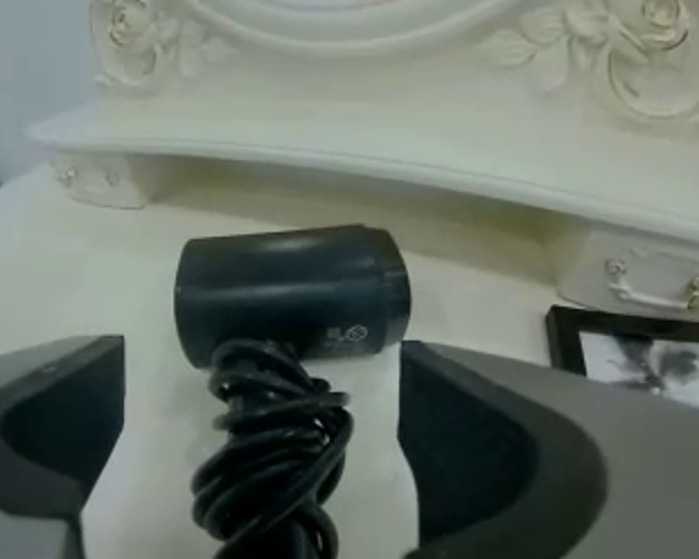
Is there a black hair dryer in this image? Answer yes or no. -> yes
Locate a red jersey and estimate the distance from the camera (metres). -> not in the image
